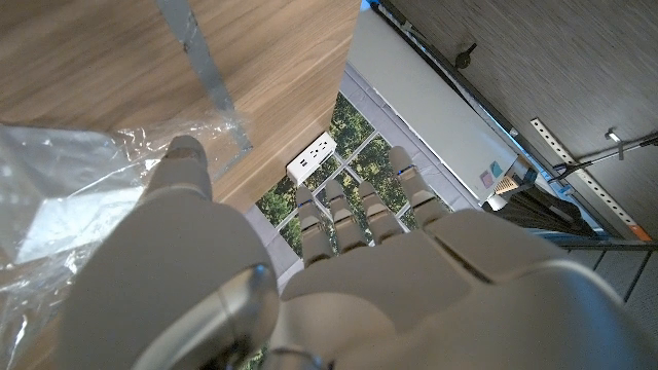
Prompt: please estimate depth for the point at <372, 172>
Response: 65 cm

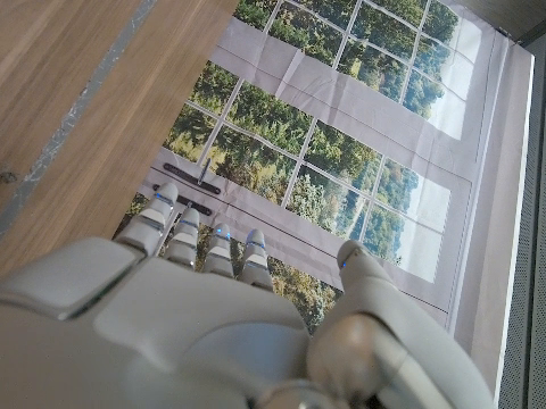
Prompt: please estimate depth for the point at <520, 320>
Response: 116 cm

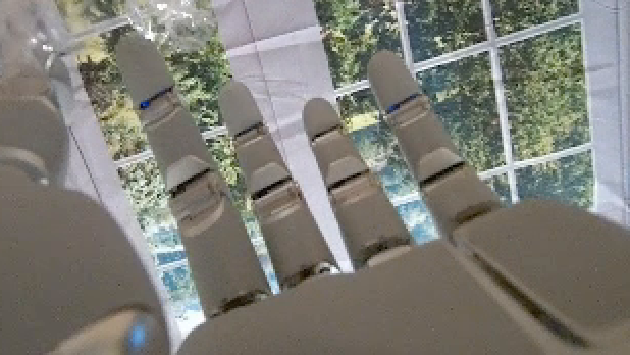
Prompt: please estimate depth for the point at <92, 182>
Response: 73 cm

